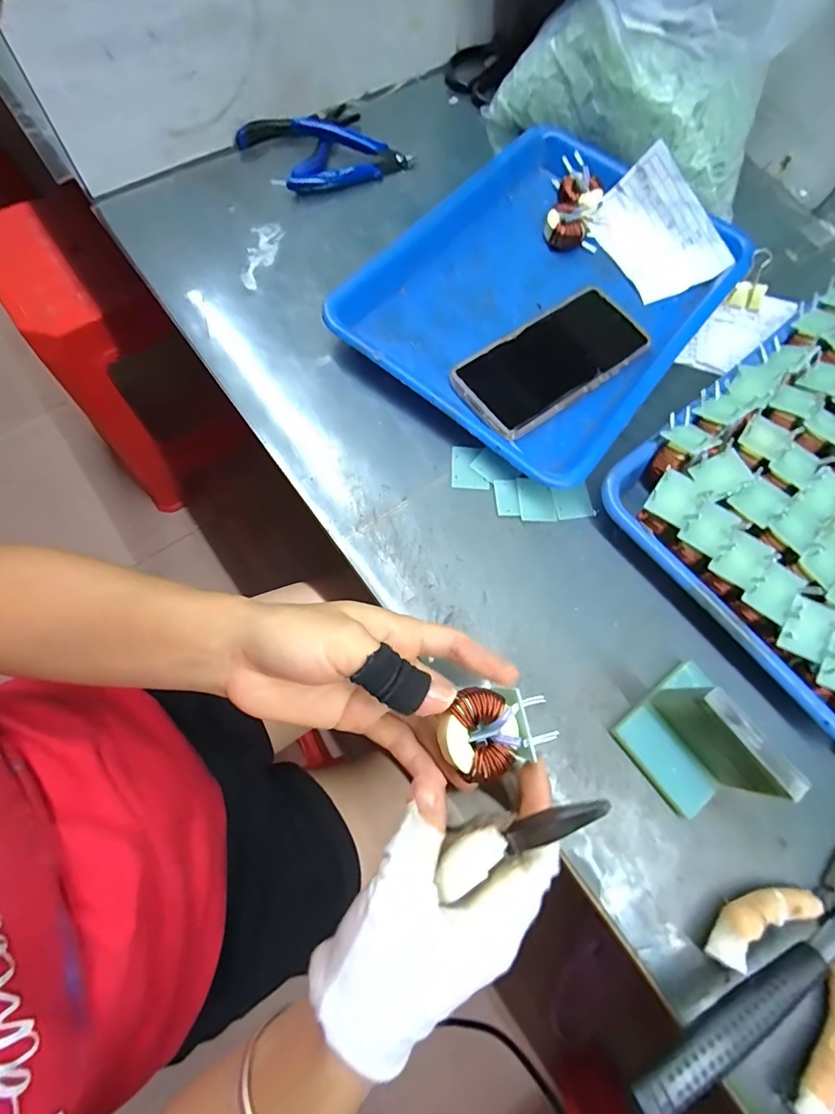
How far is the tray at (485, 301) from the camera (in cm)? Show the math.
Opposite edges: (625, 166), (436, 410)
True size: about 26.6 cm
Size in the image = sqrt((625 - 436)^2 + (410 - 166)^2) = 309 px
Focal length: about 460 px
Distance = focal length * true size / size in the image = 460 * 26.6 / 309 = 39.6 cm
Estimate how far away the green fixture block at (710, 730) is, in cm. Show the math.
Opposite edges: (674, 666), (800, 800)
True size: about 11.0 cm
Size in the image = sqrt((800 - 674)^2 + (800 - 666)^2) = 184 px
Distance = focal length * true size / size in the image = 460 * 11.0 / 184 = 27.5 cm
